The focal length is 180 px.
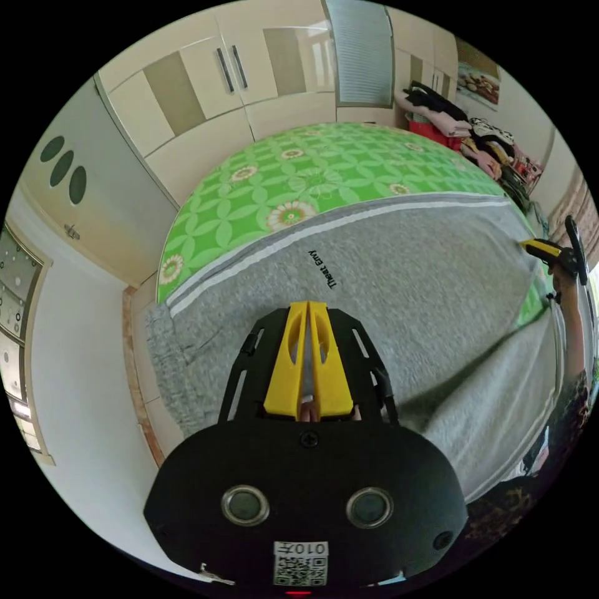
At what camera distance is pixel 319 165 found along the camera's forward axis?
1.208 feet

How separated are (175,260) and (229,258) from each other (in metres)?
0.140

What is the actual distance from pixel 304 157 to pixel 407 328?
50.6 centimetres

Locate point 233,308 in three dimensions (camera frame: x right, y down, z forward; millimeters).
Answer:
(-99, 4, 244)

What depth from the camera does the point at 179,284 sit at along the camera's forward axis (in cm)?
27.6

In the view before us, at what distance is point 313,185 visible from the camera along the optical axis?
33.4cm

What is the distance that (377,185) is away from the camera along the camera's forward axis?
319mm

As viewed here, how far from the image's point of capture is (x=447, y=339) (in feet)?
0.654

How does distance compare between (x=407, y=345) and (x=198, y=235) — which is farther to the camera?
(x=198, y=235)

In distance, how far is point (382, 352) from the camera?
0.204 meters

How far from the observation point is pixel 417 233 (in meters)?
0.263

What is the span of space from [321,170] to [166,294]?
0.444 metres

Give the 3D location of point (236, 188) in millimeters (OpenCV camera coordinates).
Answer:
(-162, -293, 364)

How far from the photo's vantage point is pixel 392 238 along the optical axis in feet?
0.858

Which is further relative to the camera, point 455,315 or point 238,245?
point 238,245

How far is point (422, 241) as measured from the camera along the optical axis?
256 mm

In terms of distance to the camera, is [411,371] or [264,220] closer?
[411,371]

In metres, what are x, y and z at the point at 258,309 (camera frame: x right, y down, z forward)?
(-0.060, 0.005, 0.239)

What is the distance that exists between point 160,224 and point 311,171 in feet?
5.152

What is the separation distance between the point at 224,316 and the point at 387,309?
230 millimetres

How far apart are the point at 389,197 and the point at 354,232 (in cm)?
14.6
